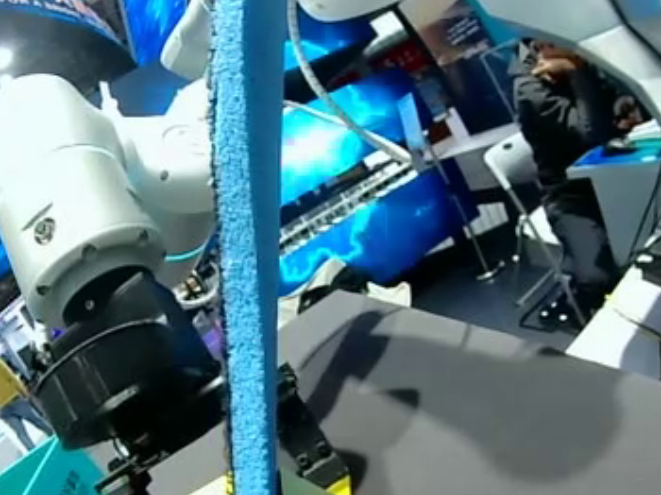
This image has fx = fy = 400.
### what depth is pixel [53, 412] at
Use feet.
~0.4 ft.

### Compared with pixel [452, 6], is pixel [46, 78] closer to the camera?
Yes.

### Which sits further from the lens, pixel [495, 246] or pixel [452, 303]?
Pixel [495, 246].

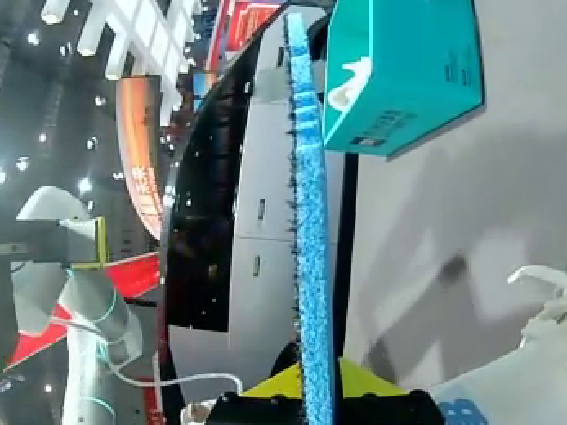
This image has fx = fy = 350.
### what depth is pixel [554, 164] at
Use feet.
~0.7 ft.

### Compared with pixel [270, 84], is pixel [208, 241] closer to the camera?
No.

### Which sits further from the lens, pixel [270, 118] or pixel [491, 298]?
Pixel [270, 118].

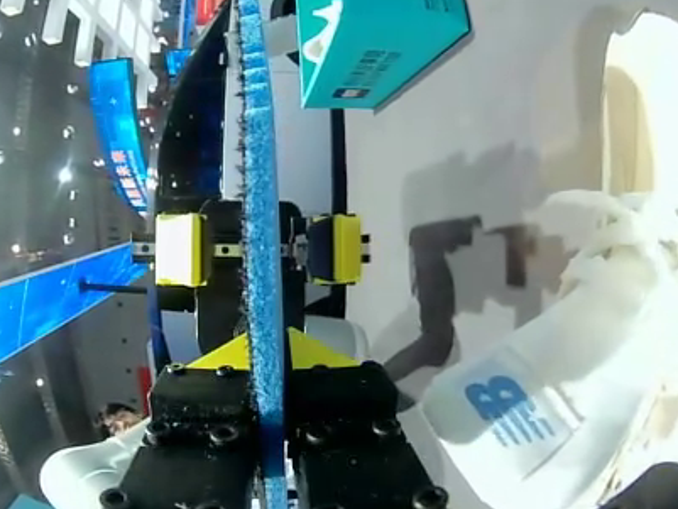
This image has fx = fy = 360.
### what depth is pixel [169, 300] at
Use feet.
~8.2 ft.

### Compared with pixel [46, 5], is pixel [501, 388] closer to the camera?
Yes.

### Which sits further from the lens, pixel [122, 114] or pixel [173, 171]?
Pixel [122, 114].

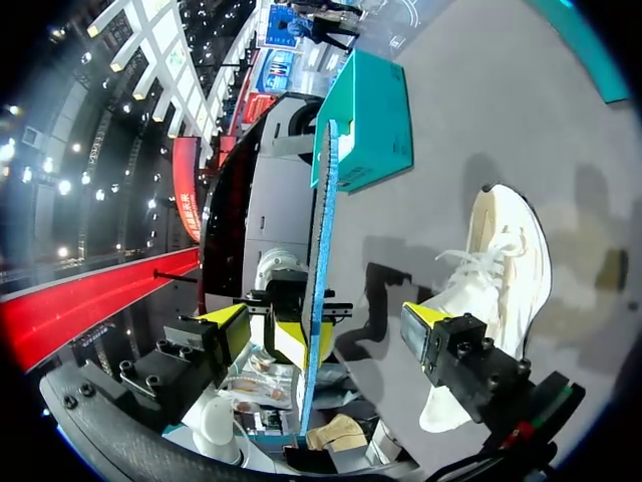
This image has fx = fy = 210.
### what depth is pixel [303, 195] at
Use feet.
~8.5 ft.

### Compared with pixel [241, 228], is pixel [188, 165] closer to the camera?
No.

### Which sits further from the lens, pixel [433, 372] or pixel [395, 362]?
Pixel [395, 362].

